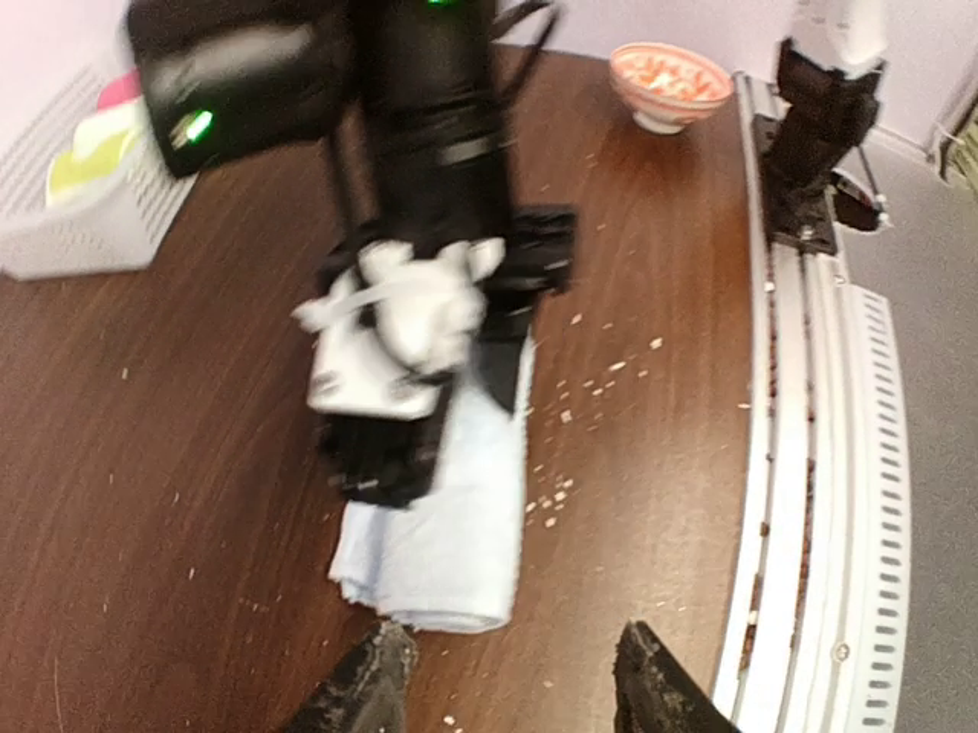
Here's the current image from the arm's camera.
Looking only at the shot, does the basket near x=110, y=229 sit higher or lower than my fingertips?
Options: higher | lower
higher
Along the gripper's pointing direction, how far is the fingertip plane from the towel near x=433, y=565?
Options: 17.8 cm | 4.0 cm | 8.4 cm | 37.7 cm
8.4 cm
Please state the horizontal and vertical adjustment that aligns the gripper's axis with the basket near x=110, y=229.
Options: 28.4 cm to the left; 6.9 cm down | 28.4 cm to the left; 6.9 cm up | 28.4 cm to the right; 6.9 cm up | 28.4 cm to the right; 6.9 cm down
28.4 cm to the left; 6.9 cm up
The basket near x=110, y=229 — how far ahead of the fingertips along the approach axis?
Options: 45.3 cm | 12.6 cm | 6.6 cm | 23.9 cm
23.9 cm
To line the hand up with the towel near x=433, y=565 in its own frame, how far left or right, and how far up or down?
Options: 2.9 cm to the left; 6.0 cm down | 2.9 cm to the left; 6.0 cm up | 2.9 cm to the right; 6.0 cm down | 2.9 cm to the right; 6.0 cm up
2.9 cm to the left; 6.0 cm down
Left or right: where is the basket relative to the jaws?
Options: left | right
left
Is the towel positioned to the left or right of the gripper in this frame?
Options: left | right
left
